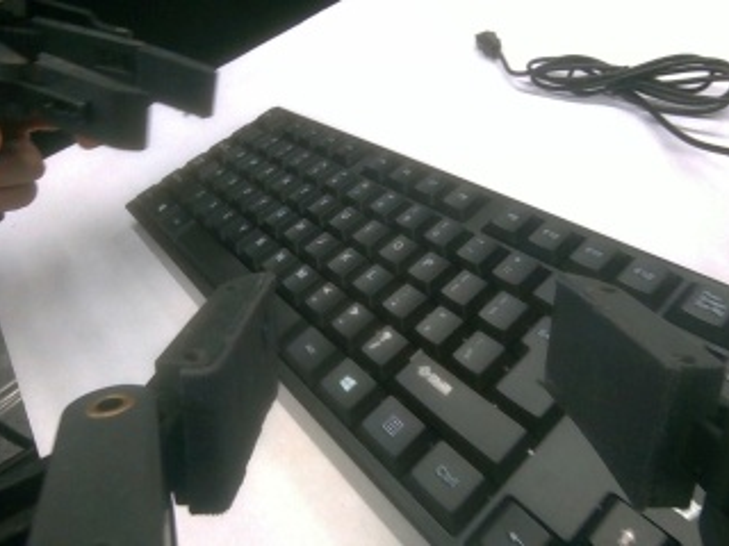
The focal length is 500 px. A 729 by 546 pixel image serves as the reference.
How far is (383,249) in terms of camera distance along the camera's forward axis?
0.714 ft

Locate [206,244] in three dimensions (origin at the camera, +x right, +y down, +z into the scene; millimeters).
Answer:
(-84, -15, 263)

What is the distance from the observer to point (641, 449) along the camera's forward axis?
2.81 inches

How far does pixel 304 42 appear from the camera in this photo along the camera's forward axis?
50.3cm

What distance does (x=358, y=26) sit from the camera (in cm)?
49.8

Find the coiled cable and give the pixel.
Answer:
(645,78)

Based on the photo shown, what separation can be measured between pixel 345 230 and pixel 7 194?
182mm

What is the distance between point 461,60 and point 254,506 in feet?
1.129

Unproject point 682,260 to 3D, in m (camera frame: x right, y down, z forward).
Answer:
(0.129, -0.005, 0.199)

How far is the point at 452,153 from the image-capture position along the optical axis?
296 millimetres

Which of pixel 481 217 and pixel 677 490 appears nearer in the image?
pixel 677 490

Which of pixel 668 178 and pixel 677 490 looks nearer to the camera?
pixel 677 490

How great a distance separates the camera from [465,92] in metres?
0.345

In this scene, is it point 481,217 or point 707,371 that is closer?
point 707,371

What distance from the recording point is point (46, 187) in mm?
407

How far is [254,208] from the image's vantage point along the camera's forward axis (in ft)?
0.887

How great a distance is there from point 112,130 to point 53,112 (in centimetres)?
2.1

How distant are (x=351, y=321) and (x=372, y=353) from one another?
1.8 centimetres
